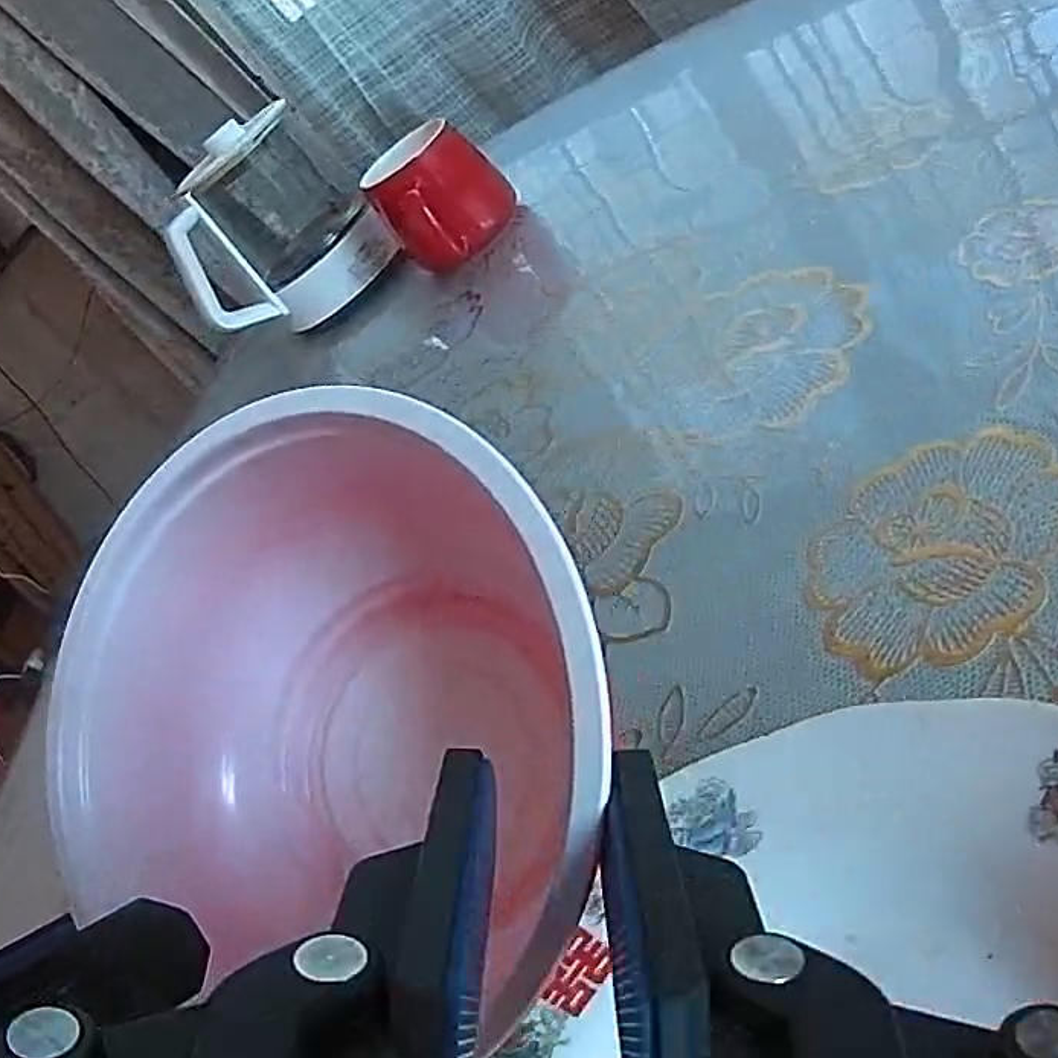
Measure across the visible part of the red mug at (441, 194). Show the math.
Physical size ~ 8.3 cm
Endpoints: (394, 233), (487, 158)
Apparent size = sqrt((487 - 394)**2 + (233 - 158)**2) = 119 px
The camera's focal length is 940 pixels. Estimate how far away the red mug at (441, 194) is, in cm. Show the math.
Distance from the camera = focal length * physical size / apparent size = 940 * 8.3 / 119 = 65.6 cm
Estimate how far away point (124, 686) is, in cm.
16.8
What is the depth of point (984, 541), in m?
0.254
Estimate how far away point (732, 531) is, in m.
0.323
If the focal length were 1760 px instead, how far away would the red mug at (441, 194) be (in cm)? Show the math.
Distance from the camera = focal length * physical size / apparent size = 1760 * 8.3 / 119 = 122.8 cm
